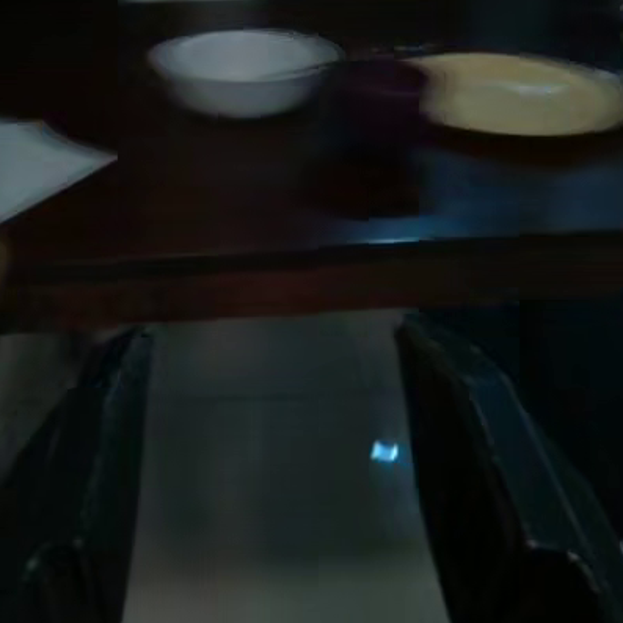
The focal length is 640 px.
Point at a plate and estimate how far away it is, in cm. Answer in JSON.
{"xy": [512, 96], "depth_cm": 63.1}
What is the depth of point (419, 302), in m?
0.463
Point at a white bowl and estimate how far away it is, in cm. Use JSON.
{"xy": [265, 58], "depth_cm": 65.1}
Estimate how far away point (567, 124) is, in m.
0.563
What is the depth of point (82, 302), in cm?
44.0
